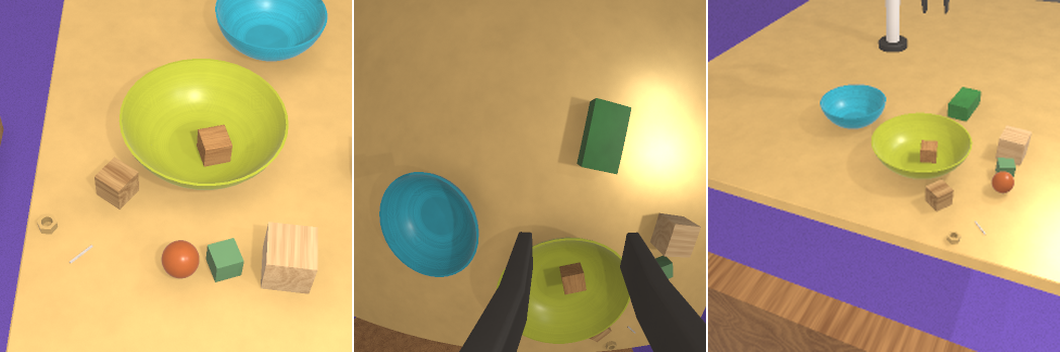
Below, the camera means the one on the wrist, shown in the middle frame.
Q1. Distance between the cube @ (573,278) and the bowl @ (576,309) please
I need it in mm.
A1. approximately 85mm

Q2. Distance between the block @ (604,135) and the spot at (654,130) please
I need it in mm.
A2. approximately 96mm

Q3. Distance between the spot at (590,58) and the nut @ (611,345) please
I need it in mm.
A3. approximately 504mm

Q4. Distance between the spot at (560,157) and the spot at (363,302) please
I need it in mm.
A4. approximately 500mm

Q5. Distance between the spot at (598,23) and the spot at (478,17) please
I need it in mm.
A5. approximately 173mm

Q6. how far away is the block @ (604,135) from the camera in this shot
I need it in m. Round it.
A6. approximately 0.28m

